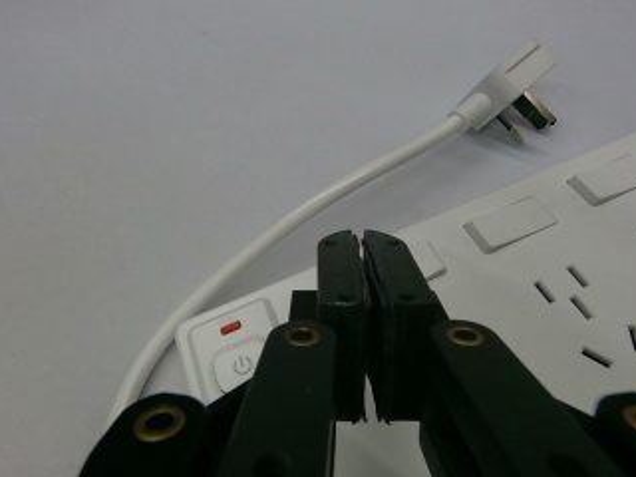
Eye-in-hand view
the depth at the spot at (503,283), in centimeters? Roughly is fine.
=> 14 centimeters
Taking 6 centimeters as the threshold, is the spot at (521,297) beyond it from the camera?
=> Yes
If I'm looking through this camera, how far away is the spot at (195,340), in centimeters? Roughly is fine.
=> 14 centimeters
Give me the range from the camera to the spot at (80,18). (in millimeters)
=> 326 millimeters
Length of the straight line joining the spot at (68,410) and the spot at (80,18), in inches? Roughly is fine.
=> 12 inches
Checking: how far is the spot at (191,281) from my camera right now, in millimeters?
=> 182 millimeters
